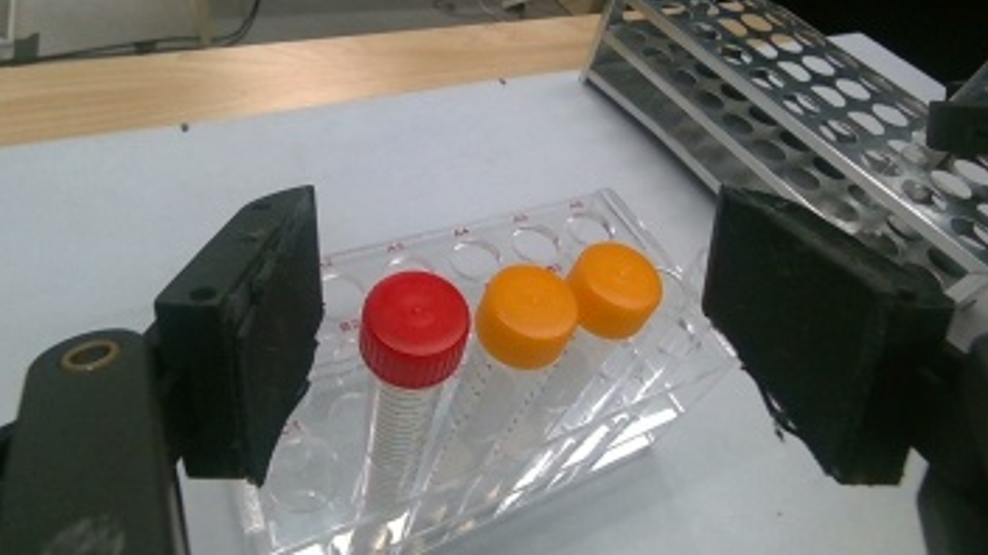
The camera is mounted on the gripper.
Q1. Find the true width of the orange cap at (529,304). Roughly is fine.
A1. My estimate is 2 centimeters.

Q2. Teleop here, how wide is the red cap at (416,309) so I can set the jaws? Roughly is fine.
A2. It measures about 2 centimeters.

